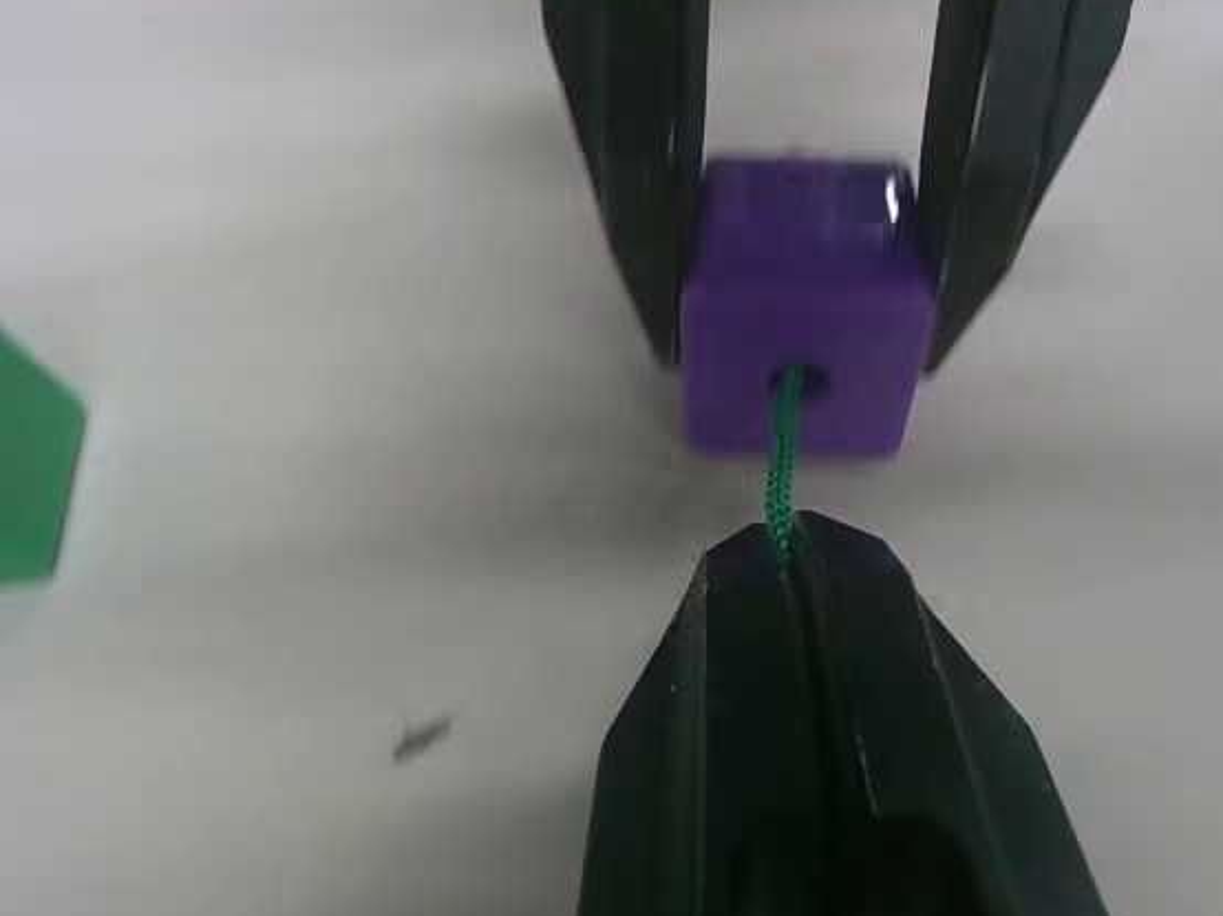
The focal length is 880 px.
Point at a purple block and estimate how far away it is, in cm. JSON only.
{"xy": [806, 272], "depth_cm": 9.9}
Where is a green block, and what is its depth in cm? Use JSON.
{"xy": [40, 416], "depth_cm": 11.9}
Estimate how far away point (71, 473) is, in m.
0.12
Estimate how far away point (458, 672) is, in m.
0.11
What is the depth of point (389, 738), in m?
0.10
